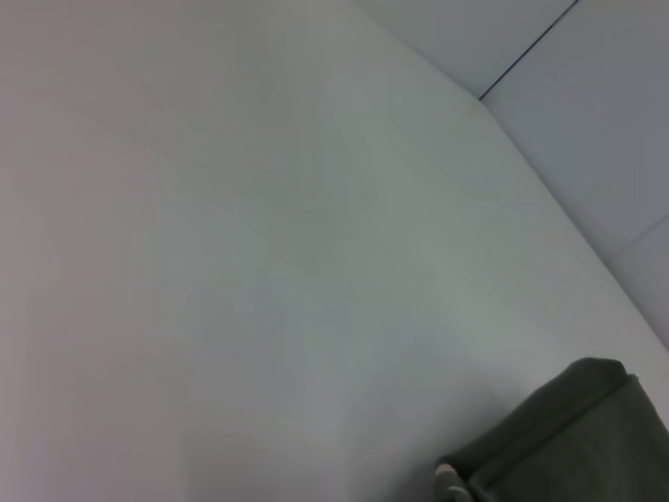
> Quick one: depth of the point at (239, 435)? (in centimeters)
22.1 centimeters
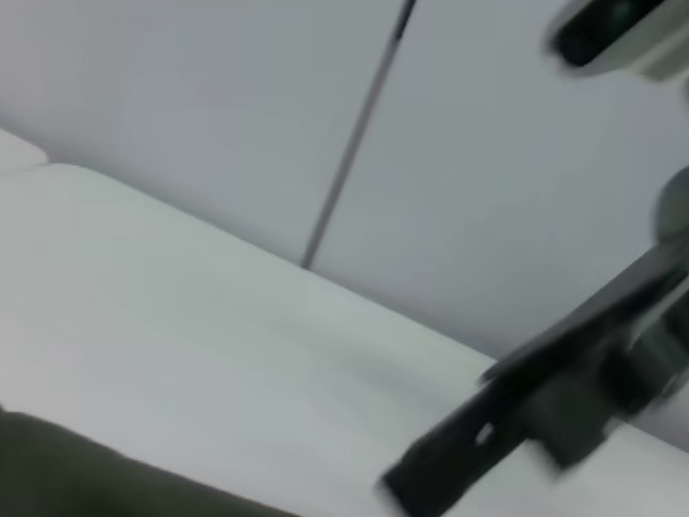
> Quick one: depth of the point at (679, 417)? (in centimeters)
76.6 centimeters
